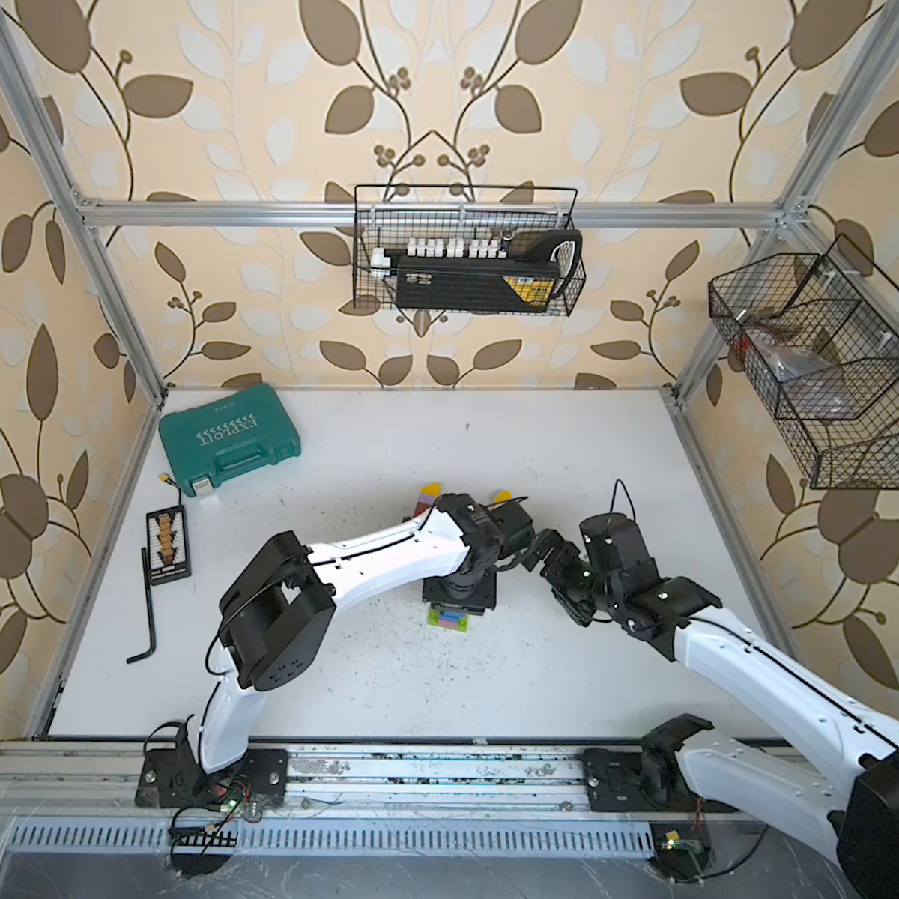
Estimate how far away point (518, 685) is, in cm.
84.4
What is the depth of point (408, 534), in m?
0.570
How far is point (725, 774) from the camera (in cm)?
58.1
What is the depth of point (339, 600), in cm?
50.3
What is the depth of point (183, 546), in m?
0.970
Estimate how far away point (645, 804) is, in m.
0.731
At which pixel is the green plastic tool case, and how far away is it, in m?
(213, 445), 1.073 m
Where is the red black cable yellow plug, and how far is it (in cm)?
(180, 503), 103.4 cm
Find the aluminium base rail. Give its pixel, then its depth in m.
(442, 798), 0.744 m
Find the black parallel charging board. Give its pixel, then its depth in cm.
(171, 545), 97.1 cm
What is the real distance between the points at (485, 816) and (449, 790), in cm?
5.5
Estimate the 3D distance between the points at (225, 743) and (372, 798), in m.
0.252
